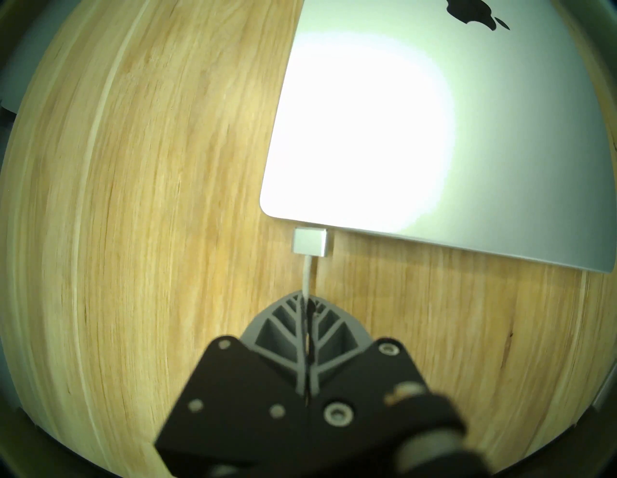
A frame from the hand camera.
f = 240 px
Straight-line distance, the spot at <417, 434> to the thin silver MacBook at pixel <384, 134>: 5 in.
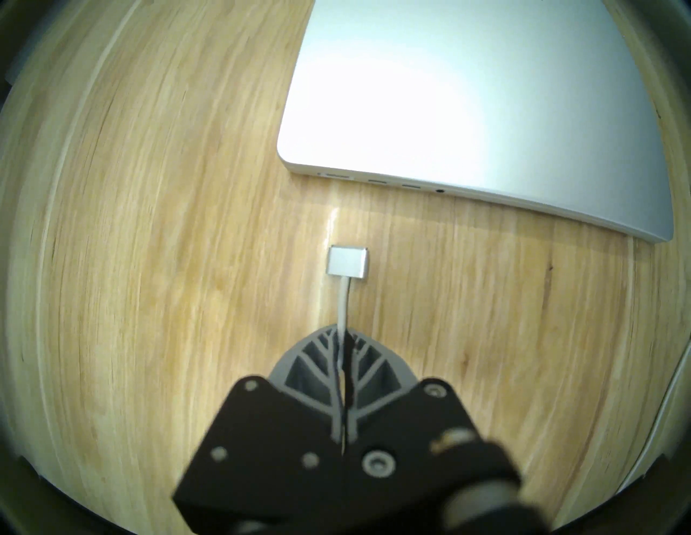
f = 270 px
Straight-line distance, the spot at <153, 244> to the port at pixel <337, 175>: 4 in.
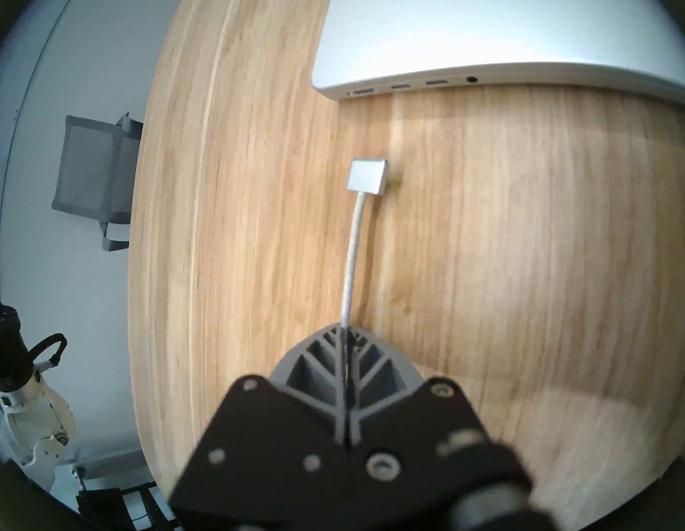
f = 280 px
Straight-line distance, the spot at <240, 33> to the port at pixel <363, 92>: 7 in.
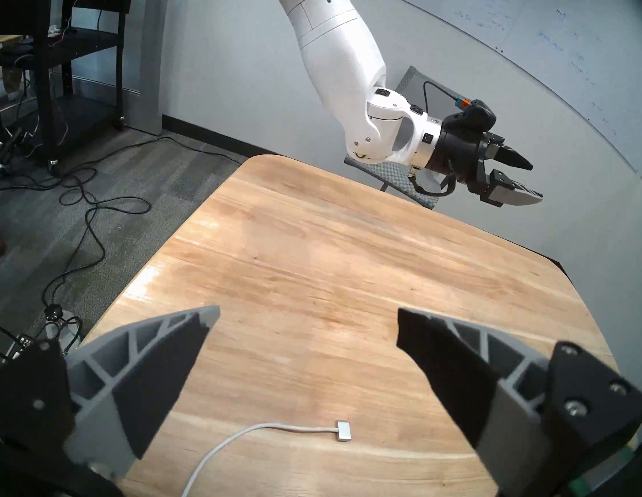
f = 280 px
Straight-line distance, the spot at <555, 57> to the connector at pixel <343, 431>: 85 in.
